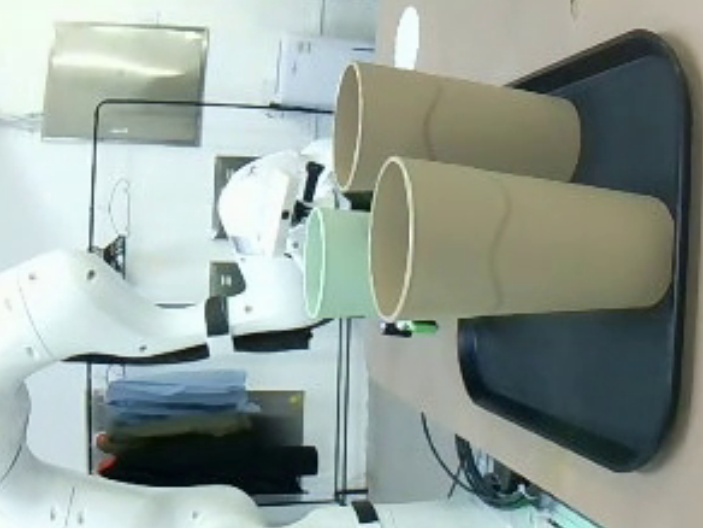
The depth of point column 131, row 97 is 4.36 m.
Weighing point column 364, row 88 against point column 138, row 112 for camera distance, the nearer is point column 364, row 88.
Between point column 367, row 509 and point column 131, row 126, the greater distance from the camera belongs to point column 131, row 126.
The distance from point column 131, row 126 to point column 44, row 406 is 1.46 m.
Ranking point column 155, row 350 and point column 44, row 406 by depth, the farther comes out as point column 44, row 406.
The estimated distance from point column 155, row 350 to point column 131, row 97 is 3.67 m.
